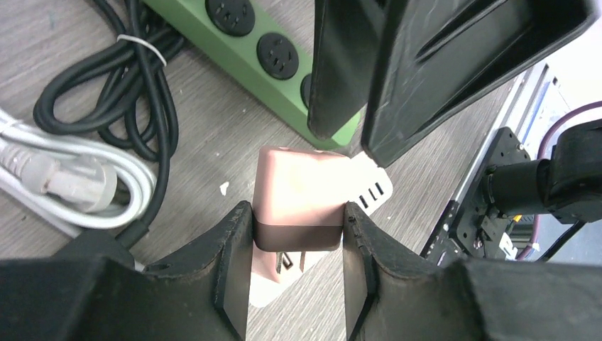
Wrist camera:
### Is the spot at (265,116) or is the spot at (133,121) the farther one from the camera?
the spot at (265,116)

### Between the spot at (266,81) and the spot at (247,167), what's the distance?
about 0.070 meters

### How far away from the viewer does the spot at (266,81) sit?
about 0.226 meters

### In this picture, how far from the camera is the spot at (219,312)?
about 0.080 meters

